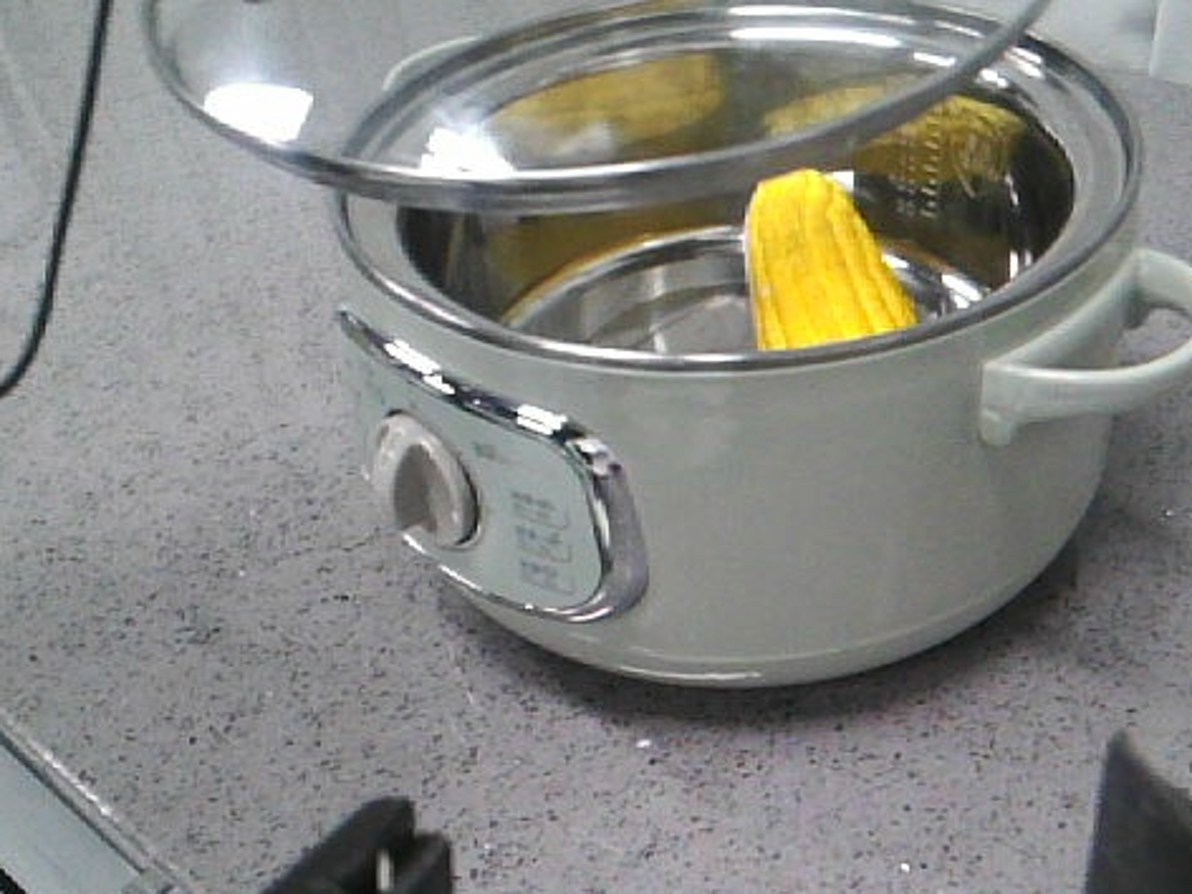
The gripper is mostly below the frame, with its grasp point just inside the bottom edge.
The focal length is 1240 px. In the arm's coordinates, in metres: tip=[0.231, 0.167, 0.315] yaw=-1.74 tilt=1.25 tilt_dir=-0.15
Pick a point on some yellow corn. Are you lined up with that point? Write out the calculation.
Yellow corn: at (822, 263)
Going straight down, the gripper lands: below the image
Offset right in the image ≈ 0.018 m
Offset up in the image ≈ 0.294 m
Image right, in the arm's axes = (cos(yaw), sin(yaw)) = (cos(-1.74), sin(-1.74)) = (-0.168, -0.986)
Image up, in the arm's axes = (-sin(yaw), cos(yaw)) = (0.986, -0.168)
Move = offset right * image right + offset up * image up = 0.018 * (-0.168, -0.986) + 0.294 * (0.986, -0.168) = (0.287, -0.067) m
Target = tip + move = (0.231, 0.167) + (0.287, -0.067) = (0.518, 0.100) m
Length of the move = sqrt(0.287^2 + (-0.067)^2) = 0.295 m
Lined up (within 0.02 m)? 0.295 >= 0.02, so no
